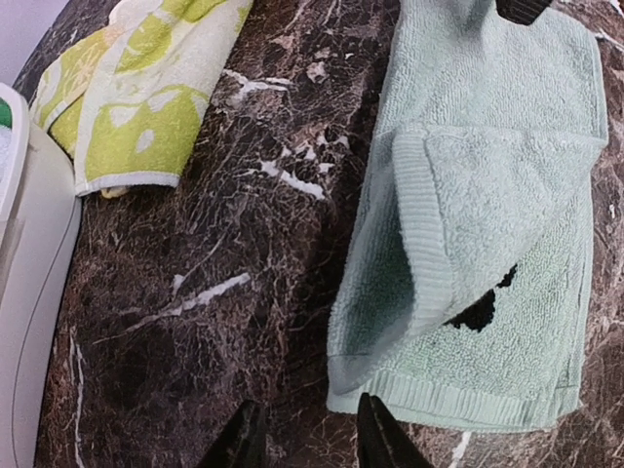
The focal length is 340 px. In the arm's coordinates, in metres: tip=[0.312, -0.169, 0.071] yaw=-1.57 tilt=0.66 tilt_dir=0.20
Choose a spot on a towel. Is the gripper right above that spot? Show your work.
Towel: at (122, 99)
Spot straight below the gripper: (324, 388)
Offset right in the image ≈ -0.121 m
Offset up in the image ≈ 0.157 m
Image right, in the arm's axes = (cos(yaw), sin(yaw)) = (cos(-1.57), sin(-1.57)) = (0.001, -1.000)
Image up, in the arm's axes = (-sin(yaw), cos(yaw)) = (1.000, 0.001)
Move = offset right * image right + offset up * image up = -0.121 * (0.001, -1.000) + 0.157 * (1.000, 0.001) = (0.157, 0.121) m
Target = tip + move = (0.312, -0.169) + (0.157, 0.121) = (0.469, -0.048) m
Distance to move = sqrt(0.157^2 + 0.121^2) = 0.198 m
Lined up (within 0.02 m)? 0.198 >= 0.02, so no
